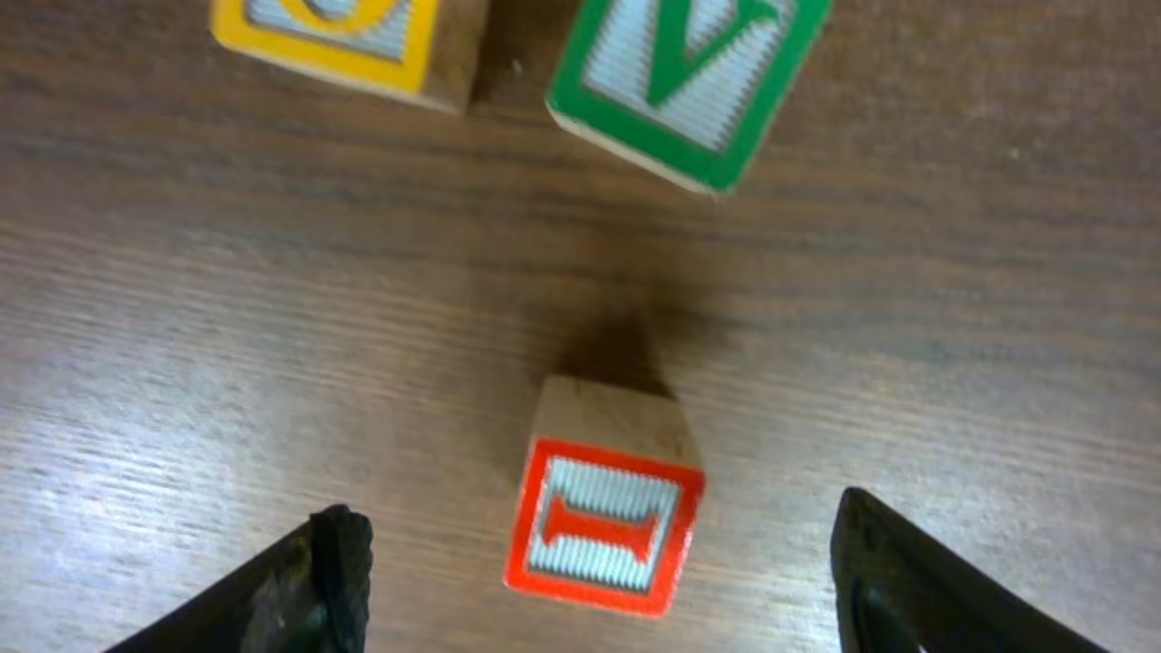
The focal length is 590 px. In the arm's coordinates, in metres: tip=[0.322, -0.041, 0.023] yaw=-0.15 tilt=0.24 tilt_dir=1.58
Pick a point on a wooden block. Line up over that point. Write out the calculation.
Wooden block: pixel (392, 48)
Going straight down, the gripper lands at: (576, 524)
Gap right in the image ~ -0.026 m
Gap up in the image ~ 0.073 m
Image right, in the arm's axes = (cos(yaw), sin(yaw)) = (cos(-0.15), sin(-0.15)) = (0.989, -0.149)
Image up, in the arm's axes = (-sin(yaw), cos(yaw)) = (0.149, 0.989)
Move = gap right * image right + gap up * image up = -0.026 * (0.989, -0.149) + 0.073 * (0.149, 0.989) = (-0.015, 0.076) m
Goal = tip + move = (0.322, -0.041) + (-0.015, 0.076) = (0.307, 0.035) m
Distance to move = sqrt((-0.015)**2 + 0.076**2) = 0.077 m
Already lined up (within 0.02 m)? 0.077 >= 0.02, so no
